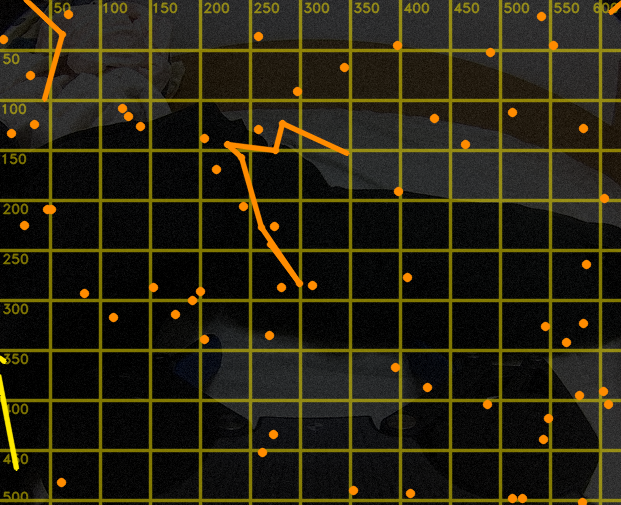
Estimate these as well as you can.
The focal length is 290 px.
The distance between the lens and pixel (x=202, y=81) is 0.77 m.
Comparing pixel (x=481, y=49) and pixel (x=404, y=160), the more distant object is pixel (x=481, y=49).
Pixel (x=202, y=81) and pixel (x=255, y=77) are 0.19 m apart.
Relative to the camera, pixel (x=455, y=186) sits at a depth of 0.37 m.
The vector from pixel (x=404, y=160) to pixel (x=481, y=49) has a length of 0.69 m.
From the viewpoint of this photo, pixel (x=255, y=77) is 0.76 m away.
